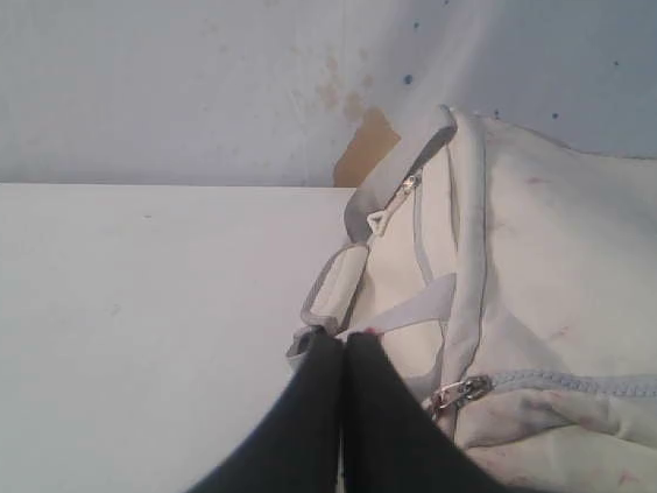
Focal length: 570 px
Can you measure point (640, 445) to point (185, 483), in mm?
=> approx. 254 millimeters
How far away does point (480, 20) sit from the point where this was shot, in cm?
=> approx. 65.8 centimeters
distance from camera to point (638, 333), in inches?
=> approx. 9.6 inches
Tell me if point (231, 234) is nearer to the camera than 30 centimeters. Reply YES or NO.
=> NO
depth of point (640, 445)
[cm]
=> approx. 20.9 centimeters
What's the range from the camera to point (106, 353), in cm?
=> approx. 46.2 centimeters
